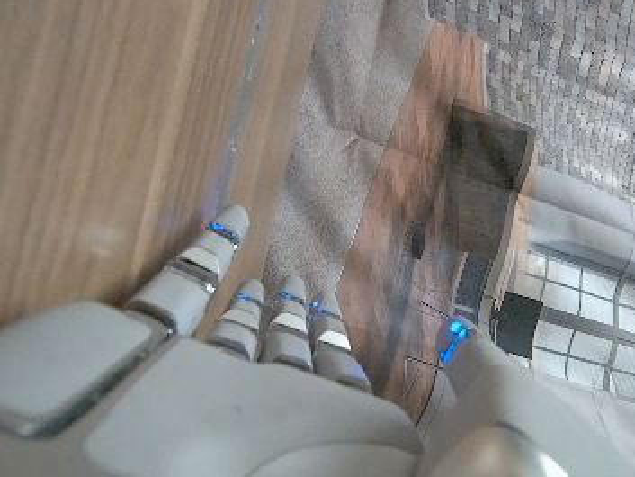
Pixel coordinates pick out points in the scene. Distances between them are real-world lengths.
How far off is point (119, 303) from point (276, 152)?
0.859ft

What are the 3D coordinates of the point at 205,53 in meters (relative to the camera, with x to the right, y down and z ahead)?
(-0.042, -0.066, 0.167)

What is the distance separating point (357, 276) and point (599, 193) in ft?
1.19

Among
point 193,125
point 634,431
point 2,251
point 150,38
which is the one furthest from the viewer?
point 634,431

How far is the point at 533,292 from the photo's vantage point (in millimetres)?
510

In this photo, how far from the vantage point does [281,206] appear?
1.647ft

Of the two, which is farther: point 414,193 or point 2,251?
point 414,193

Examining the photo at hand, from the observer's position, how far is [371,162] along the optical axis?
0.52m

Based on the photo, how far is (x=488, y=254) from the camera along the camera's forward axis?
512 mm

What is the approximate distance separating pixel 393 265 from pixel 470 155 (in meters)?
0.17

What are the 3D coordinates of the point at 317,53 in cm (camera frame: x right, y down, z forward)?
(0.5, -21.4, 52.2)

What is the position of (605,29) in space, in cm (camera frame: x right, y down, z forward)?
(41.9, -27.9, 54.9)

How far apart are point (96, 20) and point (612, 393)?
0.67 meters

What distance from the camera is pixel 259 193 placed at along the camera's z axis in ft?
1.14

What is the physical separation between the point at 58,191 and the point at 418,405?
45.6 cm

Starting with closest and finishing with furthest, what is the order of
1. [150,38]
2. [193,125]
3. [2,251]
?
[2,251]
[150,38]
[193,125]

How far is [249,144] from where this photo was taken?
268mm

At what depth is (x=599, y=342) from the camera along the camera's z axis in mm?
510

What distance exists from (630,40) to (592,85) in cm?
9.2

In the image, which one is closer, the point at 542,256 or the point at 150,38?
the point at 150,38

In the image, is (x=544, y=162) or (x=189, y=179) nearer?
(x=189, y=179)

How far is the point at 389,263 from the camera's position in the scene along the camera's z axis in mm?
505

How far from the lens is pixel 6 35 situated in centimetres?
7.7
